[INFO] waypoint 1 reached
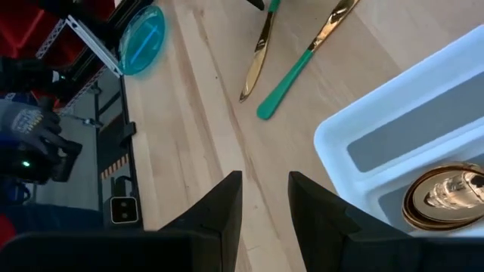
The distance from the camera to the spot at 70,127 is 285.6 centimetres.
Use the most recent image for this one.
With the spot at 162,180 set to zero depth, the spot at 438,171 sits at -21.5 centimetres.
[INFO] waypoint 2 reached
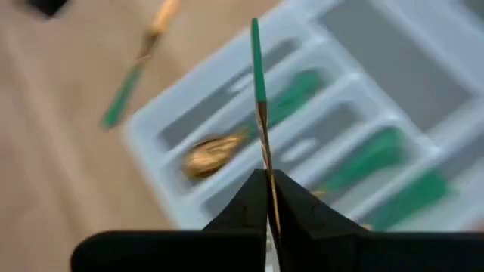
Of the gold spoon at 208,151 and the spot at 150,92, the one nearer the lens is the gold spoon at 208,151.
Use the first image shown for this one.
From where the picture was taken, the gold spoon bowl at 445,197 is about 17.5 centimetres away.
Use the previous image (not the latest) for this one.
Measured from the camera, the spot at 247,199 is 30.1 centimetres away.
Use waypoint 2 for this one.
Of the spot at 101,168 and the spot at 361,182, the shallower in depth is the spot at 361,182.
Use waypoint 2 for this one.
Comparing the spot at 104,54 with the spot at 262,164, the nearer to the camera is the spot at 262,164.
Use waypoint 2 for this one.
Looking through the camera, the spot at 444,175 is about 27.3 centimetres away.
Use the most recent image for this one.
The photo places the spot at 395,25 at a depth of 31.6 centimetres.
